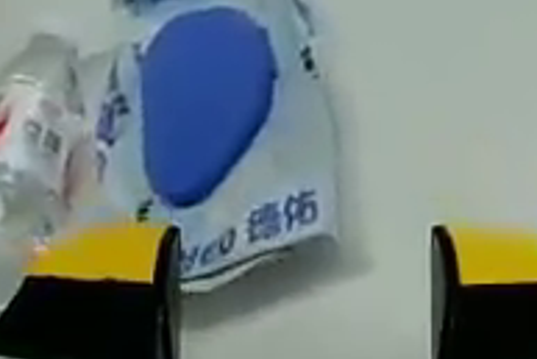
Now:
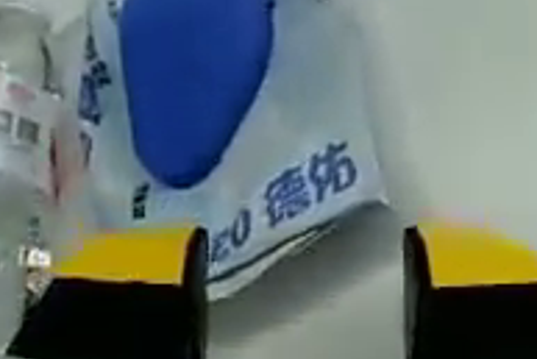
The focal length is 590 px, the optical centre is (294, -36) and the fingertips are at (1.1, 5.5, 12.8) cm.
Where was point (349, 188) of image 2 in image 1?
[311, 223]
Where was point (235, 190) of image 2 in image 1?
[225, 213]
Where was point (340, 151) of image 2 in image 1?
[309, 196]
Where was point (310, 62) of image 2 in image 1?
[297, 126]
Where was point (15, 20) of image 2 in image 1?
[48, 45]
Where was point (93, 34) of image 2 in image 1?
[116, 70]
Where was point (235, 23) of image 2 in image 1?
[241, 84]
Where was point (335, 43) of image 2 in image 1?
[318, 114]
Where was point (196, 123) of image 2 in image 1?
[199, 157]
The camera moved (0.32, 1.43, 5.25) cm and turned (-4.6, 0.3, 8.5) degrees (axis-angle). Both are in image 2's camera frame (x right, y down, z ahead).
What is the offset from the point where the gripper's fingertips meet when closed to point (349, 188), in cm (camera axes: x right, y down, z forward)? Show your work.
Match in image 1: (311, 223)
Lens distortion: too large to triangulate
Depth ~ 13.1 cm
Right of the camera ~ 1.3 cm
Down from the camera ~ 5.3 cm
From the fingertips = (right, down, depth) - fingertips = (1.3, 5.3, 13.1) - (1.1, 5.5, 12.8) = (0.2, -0.2, 0.3) cm
Between the fingers? yes
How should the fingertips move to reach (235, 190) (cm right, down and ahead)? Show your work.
Match in image 1: (225, 213)
Lens distortion: too large to triangulate
Depth ~ 16.0 cm
Right of the camera ~ -1.7 cm
Down from the camera ~ 6.5 cm
From the fingertips = (right, down, depth) - fingertips = (-1.7, 6.5, 16.0) - (1.1, 5.5, 12.8) = (-2.8, 1.0, 3.2) cm
Between the fingers? no
